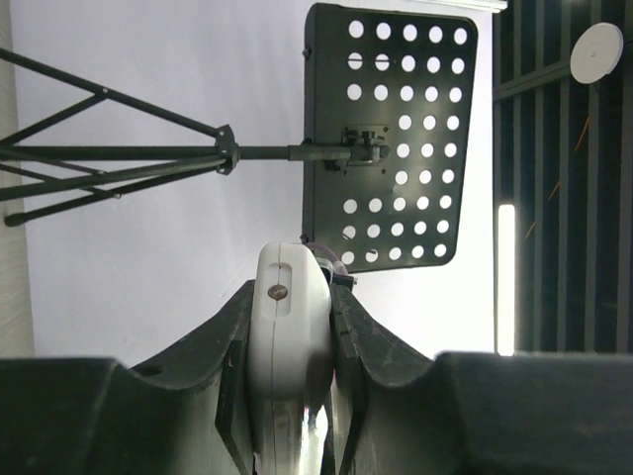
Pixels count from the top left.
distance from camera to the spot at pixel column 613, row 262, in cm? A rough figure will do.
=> 214
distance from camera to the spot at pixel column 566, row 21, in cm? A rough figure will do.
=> 230
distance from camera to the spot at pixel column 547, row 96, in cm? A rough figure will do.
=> 238
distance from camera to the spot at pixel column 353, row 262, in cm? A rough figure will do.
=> 71
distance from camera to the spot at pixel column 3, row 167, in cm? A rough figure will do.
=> 48
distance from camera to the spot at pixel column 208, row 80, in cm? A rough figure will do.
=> 76
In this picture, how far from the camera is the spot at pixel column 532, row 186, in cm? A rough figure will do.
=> 245
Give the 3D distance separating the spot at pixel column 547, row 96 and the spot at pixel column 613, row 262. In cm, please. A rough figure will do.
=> 95
